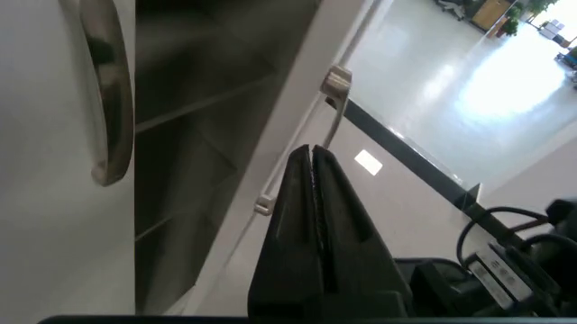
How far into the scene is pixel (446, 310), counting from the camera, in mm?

Close to 261mm.

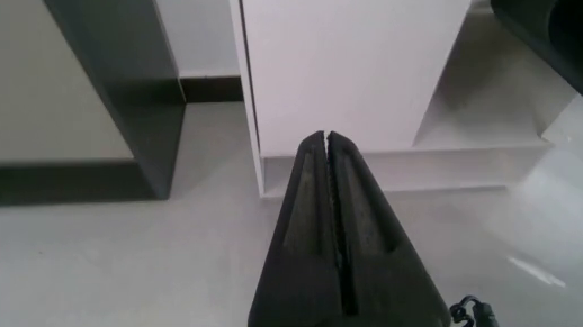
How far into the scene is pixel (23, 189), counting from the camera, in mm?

Close to 687mm.

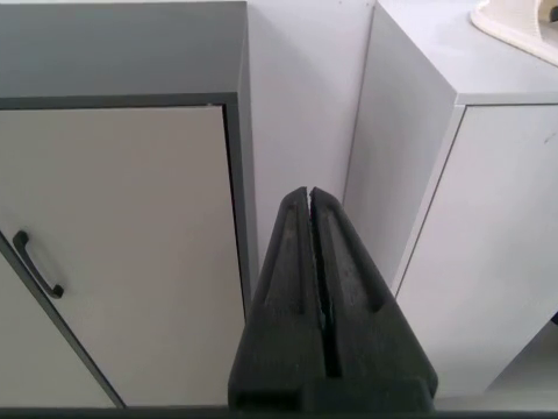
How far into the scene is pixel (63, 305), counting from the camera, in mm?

Close to 475mm.

